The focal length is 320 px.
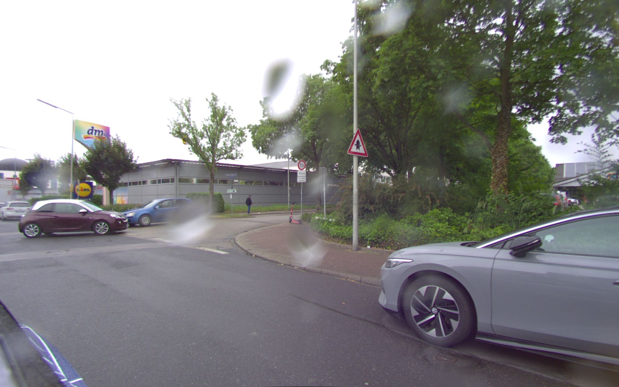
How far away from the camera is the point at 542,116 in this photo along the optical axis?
10.9 meters

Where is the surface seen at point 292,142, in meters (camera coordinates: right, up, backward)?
(-0.72, 2.86, -18.90)

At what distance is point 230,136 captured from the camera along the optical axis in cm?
2687

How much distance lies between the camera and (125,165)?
90.5ft

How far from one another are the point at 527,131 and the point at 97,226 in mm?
17163

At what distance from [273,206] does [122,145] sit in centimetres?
1559

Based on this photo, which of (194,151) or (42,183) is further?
(42,183)

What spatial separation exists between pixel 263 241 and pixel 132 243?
4.42 metres

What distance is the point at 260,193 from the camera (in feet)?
130

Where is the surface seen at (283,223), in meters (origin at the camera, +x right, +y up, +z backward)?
(-1.24, -1.82, -19.24)

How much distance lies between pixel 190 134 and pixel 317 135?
43.9 feet

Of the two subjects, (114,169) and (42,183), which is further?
(42,183)

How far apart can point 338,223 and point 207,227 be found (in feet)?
27.2

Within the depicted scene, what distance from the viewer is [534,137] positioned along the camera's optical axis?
40.5ft

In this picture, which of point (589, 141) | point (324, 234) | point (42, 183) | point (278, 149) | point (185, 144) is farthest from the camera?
point (42, 183)

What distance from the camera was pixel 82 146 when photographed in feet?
97.1

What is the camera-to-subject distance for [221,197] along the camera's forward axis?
28950mm

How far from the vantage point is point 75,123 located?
29.0 meters

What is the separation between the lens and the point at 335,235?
9.96 m

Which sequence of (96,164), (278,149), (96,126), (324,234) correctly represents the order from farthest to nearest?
(96,126) → (96,164) → (278,149) → (324,234)

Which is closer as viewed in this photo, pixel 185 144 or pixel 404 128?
pixel 404 128

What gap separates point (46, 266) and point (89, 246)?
323cm

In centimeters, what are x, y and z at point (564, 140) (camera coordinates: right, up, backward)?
(849, 166, -1049)
